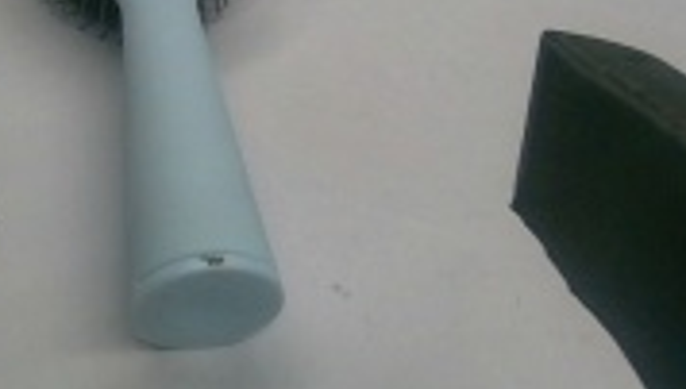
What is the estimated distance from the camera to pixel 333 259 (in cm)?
20.4

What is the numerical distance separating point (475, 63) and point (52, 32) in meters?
0.133

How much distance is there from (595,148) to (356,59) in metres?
0.168

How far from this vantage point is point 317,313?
0.191 metres

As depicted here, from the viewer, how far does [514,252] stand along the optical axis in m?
0.218

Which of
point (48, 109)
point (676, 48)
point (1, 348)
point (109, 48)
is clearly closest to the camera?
point (1, 348)

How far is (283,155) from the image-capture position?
0.737 feet

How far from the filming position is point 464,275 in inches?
8.23

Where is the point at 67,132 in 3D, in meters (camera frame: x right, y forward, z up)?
(-0.073, 0.213, 0.016)

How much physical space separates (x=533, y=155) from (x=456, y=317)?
9.5cm

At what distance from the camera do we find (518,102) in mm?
264

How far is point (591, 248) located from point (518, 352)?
100 mm

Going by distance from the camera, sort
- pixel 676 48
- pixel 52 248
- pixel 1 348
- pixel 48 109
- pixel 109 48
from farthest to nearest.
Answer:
pixel 676 48, pixel 109 48, pixel 48 109, pixel 52 248, pixel 1 348

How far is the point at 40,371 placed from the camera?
0.166 meters

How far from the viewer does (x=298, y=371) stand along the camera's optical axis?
0.180 metres

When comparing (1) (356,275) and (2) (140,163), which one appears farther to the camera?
(1) (356,275)

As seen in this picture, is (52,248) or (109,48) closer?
(52,248)

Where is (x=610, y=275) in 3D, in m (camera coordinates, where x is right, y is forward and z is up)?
(0.029, 0.099, -0.009)

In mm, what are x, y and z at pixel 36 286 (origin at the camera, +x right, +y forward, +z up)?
(-68, 179, -21)

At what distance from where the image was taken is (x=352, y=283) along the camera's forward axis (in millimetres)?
200

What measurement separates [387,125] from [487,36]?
0.064 meters

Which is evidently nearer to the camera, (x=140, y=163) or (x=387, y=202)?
(x=140, y=163)

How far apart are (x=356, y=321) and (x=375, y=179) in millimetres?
47
